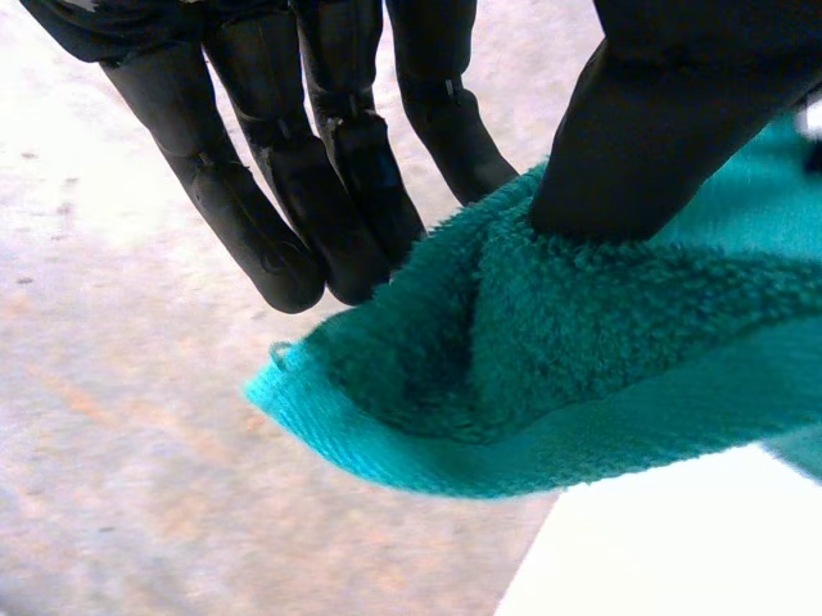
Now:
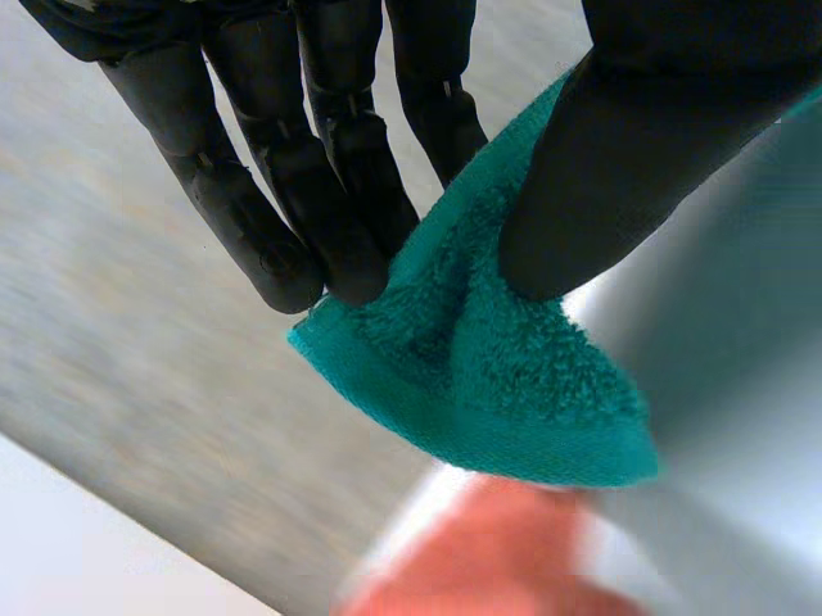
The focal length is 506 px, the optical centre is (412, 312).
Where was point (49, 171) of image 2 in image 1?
[135, 414]
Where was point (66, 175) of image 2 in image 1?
[149, 416]
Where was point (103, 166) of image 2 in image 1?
[179, 406]
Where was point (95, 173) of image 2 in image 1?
[173, 413]
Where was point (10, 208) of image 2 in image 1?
[101, 447]
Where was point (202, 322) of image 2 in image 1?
[257, 533]
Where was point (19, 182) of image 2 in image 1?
[111, 425]
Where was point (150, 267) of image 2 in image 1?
[215, 488]
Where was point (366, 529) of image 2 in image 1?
out of view
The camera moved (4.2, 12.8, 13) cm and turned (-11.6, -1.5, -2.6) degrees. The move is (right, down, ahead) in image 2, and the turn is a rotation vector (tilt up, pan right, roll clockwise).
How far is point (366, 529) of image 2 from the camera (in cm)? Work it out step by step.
Same point in image 1: out of view, so can't triangulate
Depth by eye ≈ 64.4 cm
